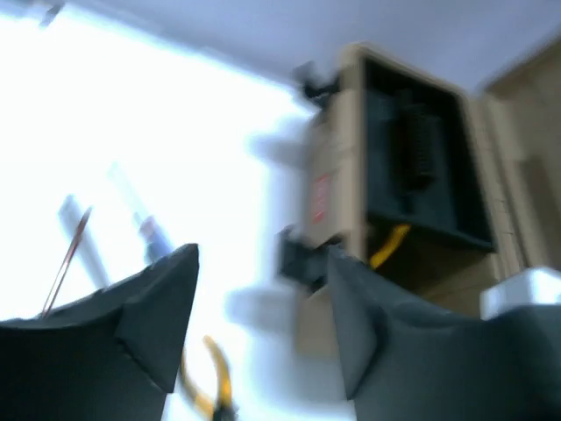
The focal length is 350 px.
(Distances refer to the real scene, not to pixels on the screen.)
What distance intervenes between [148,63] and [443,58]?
1.724 ft

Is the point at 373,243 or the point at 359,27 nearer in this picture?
the point at 373,243

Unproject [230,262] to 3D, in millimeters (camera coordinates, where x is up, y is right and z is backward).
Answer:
(-67, -60, -474)

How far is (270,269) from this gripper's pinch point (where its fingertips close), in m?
0.347

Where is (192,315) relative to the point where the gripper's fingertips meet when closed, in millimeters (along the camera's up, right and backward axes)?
(-109, -96, -278)

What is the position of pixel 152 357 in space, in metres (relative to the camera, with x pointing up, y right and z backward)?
(-0.044, -0.038, -0.105)

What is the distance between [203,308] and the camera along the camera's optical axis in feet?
1.429

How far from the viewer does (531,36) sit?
57.5 cm

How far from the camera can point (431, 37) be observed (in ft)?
1.933

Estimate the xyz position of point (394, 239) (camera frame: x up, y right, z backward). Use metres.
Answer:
(-0.031, 0.144, -0.412)

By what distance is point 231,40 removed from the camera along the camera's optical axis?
626 millimetres

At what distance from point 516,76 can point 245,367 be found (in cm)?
56.4

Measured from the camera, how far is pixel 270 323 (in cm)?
45.7

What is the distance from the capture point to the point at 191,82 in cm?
59.0

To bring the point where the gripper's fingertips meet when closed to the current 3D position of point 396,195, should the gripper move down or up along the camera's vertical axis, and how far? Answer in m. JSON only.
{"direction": "up", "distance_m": 0.042}

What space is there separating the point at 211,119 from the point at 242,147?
0.229 feet

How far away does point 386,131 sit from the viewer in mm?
509

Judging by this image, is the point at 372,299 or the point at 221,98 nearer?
the point at 372,299

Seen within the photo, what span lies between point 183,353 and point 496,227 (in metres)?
0.422

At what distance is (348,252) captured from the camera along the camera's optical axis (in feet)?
1.115

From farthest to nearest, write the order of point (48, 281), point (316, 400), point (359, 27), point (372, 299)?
point (359, 27)
point (316, 400)
point (48, 281)
point (372, 299)

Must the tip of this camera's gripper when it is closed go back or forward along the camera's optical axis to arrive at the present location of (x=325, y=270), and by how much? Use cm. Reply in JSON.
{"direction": "forward", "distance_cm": 20.2}

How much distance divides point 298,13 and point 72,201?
1.504ft

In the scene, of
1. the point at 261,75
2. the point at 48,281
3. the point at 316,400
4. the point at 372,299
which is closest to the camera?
the point at 372,299

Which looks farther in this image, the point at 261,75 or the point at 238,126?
the point at 261,75

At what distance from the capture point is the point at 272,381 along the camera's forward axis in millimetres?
427

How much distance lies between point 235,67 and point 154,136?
22.9cm
